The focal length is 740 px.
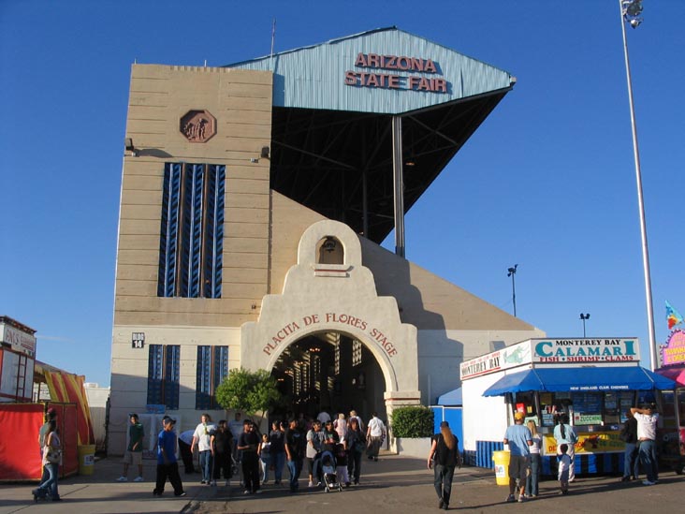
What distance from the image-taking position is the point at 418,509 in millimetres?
13633

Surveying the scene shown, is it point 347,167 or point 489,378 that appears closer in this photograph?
point 489,378

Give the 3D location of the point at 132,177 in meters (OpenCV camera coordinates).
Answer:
(-8.42, -3.19, 29.55)

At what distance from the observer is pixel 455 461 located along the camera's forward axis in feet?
45.8

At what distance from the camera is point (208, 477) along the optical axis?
57.2 feet

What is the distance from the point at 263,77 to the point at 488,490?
2076cm

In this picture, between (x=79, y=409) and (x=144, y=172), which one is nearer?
(x=79, y=409)

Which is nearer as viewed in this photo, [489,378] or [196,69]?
[489,378]

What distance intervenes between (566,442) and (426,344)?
44.2 feet

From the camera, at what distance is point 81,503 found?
46.2 ft

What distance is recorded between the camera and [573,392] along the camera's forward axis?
1819 centimetres

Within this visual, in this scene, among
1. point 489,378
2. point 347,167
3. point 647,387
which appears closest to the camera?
point 647,387

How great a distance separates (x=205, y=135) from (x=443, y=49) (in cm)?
1165

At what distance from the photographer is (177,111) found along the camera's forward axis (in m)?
30.3

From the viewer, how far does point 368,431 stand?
24.6m

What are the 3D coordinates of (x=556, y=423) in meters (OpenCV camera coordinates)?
(5.19, 4.04, 17.88)

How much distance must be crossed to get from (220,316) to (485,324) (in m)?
10.8

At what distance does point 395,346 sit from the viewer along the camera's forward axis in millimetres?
28109

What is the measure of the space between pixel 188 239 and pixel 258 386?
6.96 meters

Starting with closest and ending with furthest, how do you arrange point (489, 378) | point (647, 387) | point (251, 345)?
1. point (647, 387)
2. point (489, 378)
3. point (251, 345)

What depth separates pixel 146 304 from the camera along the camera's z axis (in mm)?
28406

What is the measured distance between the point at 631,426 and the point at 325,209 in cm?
3314

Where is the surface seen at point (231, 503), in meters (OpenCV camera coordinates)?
(-2.22, 4.93, 14.77)
